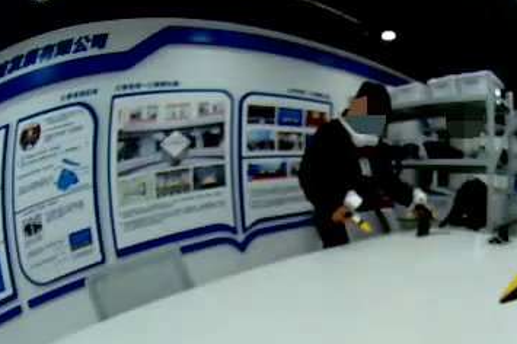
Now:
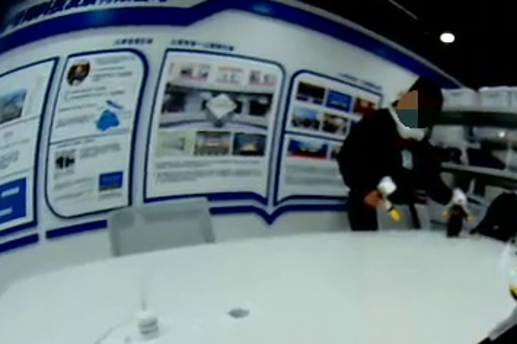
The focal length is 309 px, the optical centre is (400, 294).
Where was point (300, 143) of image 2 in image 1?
[259, 166]
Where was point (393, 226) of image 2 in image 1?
[364, 235]
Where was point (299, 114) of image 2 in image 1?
[253, 137]
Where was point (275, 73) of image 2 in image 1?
[223, 101]
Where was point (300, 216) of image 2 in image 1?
[271, 238]
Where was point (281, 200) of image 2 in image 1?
[250, 226]
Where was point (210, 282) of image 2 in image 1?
[198, 334]
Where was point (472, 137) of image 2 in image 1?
[428, 129]
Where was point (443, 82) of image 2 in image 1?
[391, 79]
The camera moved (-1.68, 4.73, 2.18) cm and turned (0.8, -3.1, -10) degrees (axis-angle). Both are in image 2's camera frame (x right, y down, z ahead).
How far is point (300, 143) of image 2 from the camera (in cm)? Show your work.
In image 1: (259, 166)
Lens distortion: too large to triangulate
Depth by eye ≈ 212.5 cm
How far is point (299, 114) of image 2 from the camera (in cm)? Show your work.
In image 1: (253, 137)
Lens distortion: too large to triangulate
Depth by eye ≈ 200.5 cm
